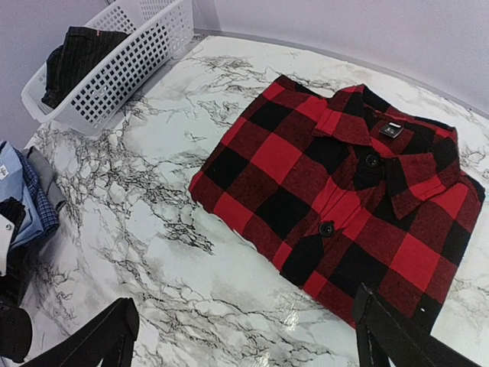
Give me the in-plane correction for aiming the gripper at the basket at [158, 24]. In centimeters, please. No need to be exact. Answer: 13 to the left / 16 up
Is the flannel at [347, 187] less than 30 cm from where the fingers end? Write 1 for yes and 0 for no. Answer: 1
What's the forward offset of the basket at [158, 24] from the fingertips along the tool axis? In centimeters, please. No need to be exact. Leave out the unit. Answer: 37
